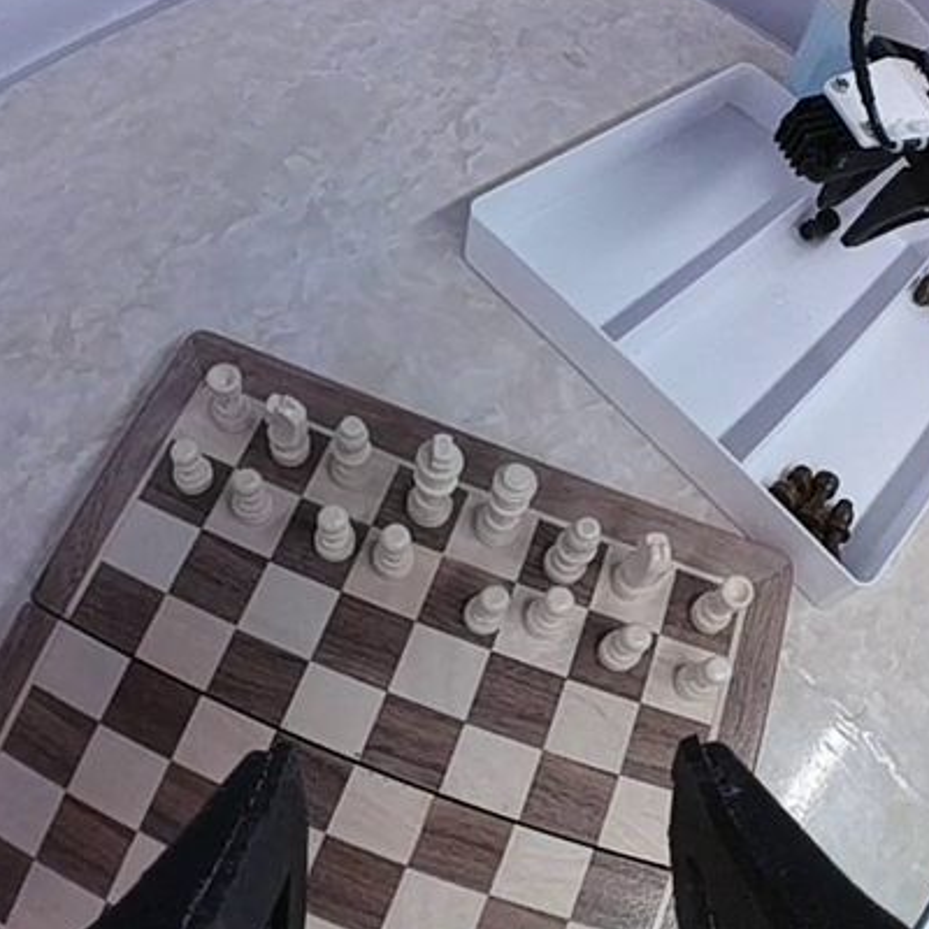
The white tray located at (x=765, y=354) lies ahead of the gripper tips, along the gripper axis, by 12.7 inches.
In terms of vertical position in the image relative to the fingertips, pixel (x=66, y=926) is further down.
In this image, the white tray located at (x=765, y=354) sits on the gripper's right.
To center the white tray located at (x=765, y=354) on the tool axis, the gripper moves 6.1 inches to the right and 3.4 inches down.
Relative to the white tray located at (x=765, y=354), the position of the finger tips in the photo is lower.
